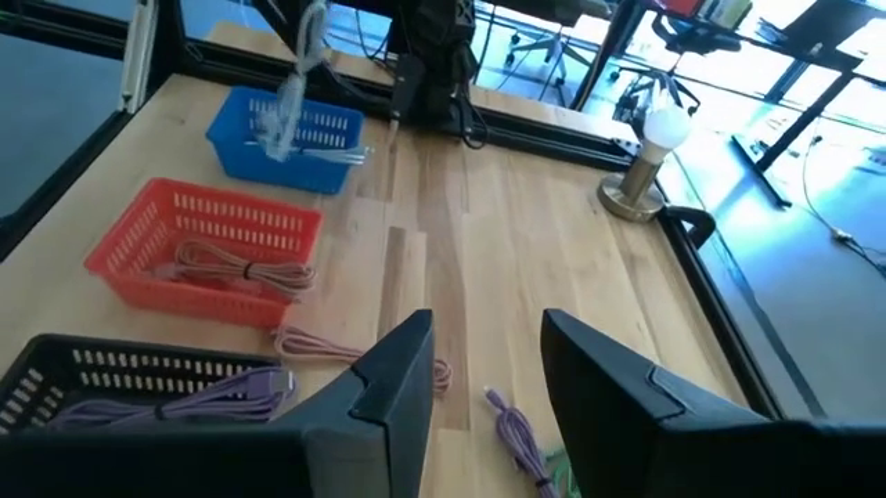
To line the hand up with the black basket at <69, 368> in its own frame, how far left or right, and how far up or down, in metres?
Shift 0.272 metres left and 0.127 metres down.
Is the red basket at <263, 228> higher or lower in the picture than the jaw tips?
The red basket at <263, 228> is higher in the picture.
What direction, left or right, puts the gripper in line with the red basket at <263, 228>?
The answer is left.
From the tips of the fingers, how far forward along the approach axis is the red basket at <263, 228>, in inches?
12.6 inches or so.
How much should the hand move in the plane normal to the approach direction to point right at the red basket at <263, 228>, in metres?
Move 0.195 metres left and 0.079 metres down.
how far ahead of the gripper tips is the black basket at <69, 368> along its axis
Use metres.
Roughly 0.159 metres.
